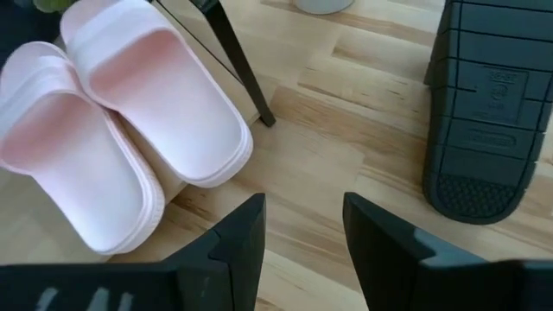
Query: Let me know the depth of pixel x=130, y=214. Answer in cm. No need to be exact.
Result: 23 centimetres
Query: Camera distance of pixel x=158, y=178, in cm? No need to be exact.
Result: 27 centimetres
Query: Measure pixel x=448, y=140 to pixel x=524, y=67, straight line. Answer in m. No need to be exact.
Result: 0.08 metres
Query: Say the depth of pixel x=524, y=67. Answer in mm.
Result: 223 millimetres
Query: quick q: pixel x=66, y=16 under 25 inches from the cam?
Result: Yep
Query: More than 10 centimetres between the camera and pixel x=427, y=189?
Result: Yep
